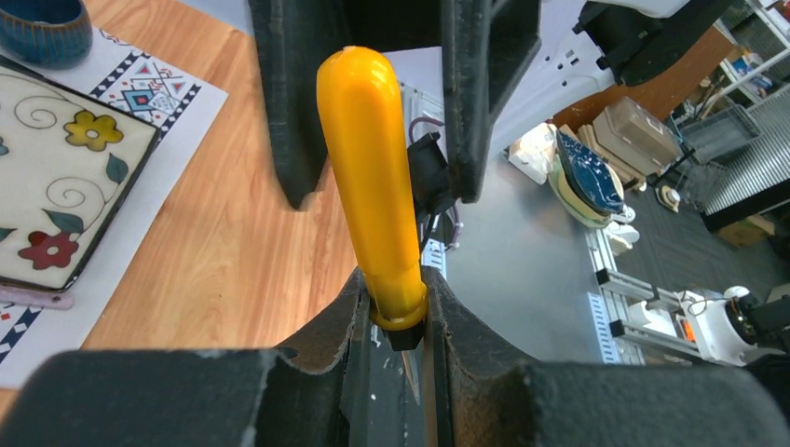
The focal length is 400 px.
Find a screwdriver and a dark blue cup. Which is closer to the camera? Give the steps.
Screwdriver: pixel (358, 90), depth ≈ 6.9 cm
Dark blue cup: pixel (45, 25), depth ≈ 39.8 cm
Compare the depths: 6.9 < 39.8
Closer to the camera: screwdriver
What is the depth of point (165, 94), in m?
0.506
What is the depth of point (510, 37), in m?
0.124
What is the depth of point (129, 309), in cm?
37.8
